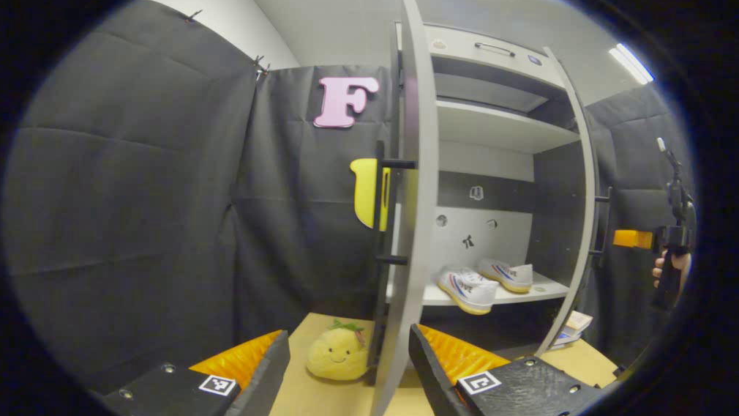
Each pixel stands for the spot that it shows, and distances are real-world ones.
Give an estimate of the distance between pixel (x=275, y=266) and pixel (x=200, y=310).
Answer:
16.2 in
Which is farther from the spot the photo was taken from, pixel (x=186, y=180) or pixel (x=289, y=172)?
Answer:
pixel (x=289, y=172)
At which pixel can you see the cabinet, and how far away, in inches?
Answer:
(x=502, y=125), 19.6 in
